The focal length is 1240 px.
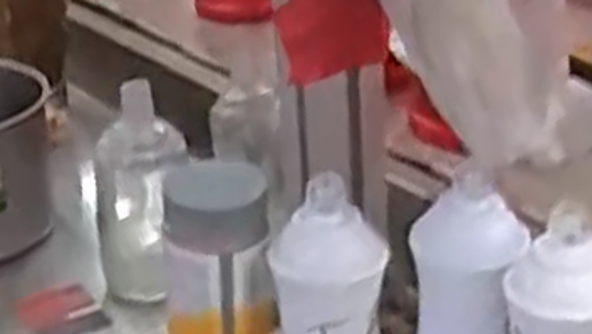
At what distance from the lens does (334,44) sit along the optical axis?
0.597 m

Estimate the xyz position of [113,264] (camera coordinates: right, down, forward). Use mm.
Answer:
(-109, 58, 735)

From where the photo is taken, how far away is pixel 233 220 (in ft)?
1.939

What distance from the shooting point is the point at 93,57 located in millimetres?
1028

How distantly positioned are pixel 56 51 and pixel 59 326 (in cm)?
32.2

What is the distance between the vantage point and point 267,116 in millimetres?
732

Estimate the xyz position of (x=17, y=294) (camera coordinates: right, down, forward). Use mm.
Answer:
(-166, 76, 734)

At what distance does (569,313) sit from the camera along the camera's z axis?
53.2 cm

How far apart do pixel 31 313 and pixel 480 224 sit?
0.896ft

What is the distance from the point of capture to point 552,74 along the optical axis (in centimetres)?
49.7

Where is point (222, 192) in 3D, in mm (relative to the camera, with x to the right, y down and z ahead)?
(-35, 12, 593)

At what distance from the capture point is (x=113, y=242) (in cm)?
74.6

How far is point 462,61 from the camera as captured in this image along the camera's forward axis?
0.519m

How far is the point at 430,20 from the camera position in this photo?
52.4 centimetres
